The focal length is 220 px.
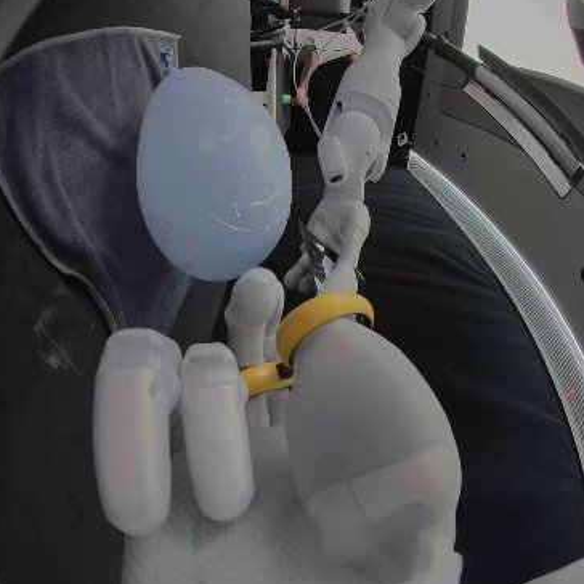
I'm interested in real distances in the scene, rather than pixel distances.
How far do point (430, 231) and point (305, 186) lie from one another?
42.87 inches

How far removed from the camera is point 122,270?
0.191 meters

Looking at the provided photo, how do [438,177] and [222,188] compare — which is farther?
[438,177]

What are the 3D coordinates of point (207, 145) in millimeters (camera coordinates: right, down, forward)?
(-67, -93, 151)

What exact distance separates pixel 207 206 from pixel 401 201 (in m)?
2.087

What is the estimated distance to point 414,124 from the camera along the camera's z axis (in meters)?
2.265

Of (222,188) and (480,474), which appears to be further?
(480,474)

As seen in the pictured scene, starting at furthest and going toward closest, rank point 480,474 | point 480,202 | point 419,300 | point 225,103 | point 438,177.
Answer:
point 438,177 → point 480,202 → point 419,300 → point 480,474 → point 225,103

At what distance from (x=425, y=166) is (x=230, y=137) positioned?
284.1 centimetres

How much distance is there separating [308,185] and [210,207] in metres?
1.820

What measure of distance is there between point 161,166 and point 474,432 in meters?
1.041

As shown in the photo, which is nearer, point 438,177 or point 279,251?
point 279,251

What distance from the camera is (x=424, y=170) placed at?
86.60 inches

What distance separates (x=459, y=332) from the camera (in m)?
0.871

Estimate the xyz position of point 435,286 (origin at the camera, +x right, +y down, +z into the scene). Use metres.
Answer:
(0.831, -0.045, 1.083)

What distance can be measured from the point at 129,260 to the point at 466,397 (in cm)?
107.5

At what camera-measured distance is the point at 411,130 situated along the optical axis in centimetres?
232.6

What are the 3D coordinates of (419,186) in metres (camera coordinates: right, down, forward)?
(1.488, -1.047, 2.202)

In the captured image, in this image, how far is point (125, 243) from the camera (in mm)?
193

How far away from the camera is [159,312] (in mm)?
249

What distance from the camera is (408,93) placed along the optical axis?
2045 mm

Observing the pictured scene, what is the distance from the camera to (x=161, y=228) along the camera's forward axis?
172 millimetres

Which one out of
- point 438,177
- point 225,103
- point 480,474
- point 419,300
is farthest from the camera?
point 438,177
